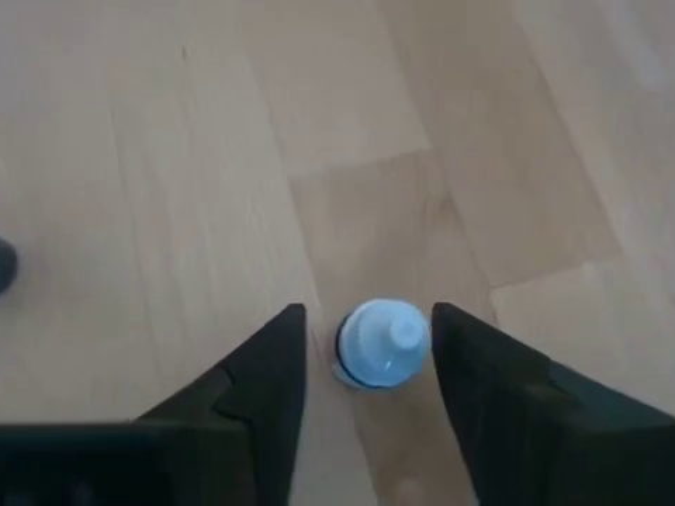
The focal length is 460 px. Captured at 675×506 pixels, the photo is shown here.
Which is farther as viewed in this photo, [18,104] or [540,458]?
[18,104]

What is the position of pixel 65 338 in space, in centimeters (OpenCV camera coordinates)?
(-7.3, 2.3, 12.0)

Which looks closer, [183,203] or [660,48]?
[183,203]

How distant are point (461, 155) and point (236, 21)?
0.285 ft

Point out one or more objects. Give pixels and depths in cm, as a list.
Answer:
- white-capped food coloring bottle (380, 345): 8.9 cm

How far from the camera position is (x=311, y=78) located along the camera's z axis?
0.15 m

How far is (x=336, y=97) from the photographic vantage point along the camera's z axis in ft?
0.48

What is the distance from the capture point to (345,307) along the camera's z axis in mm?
130

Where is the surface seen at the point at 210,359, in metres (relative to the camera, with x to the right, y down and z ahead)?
(-0.034, 0.029, 0.123)

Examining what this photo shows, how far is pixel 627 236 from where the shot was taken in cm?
14.6

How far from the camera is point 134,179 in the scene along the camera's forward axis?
0.438 feet

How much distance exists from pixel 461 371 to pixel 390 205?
2.52 inches

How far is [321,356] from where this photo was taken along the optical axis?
0.13m

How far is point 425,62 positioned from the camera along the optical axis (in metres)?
0.15

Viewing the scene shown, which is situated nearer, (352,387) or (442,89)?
(352,387)

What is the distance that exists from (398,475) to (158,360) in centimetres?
7.1

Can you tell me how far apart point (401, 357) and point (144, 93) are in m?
0.11

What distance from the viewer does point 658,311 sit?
5.53 inches
